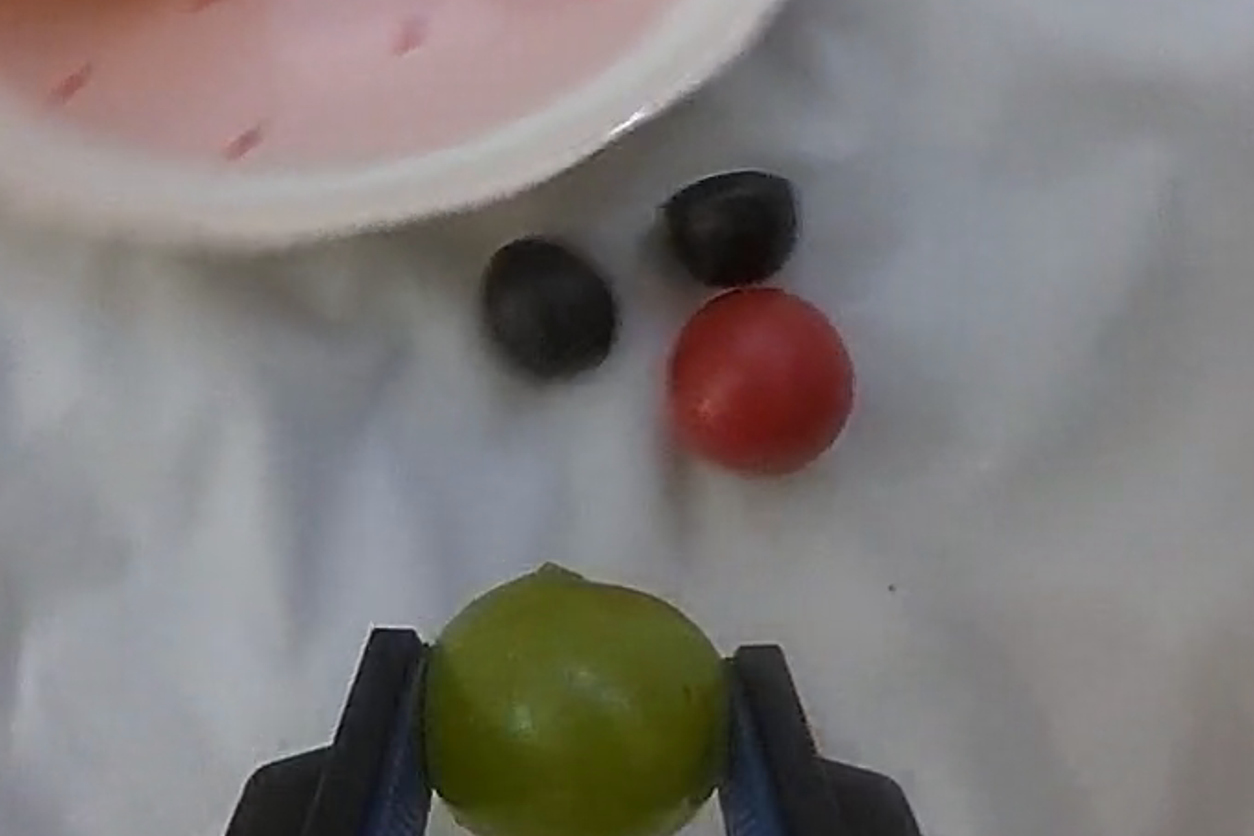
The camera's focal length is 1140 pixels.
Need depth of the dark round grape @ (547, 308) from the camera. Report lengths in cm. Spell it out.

Eighteen centimetres

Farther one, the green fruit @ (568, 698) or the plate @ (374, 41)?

The plate

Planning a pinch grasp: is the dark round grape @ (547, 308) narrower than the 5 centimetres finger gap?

Yes

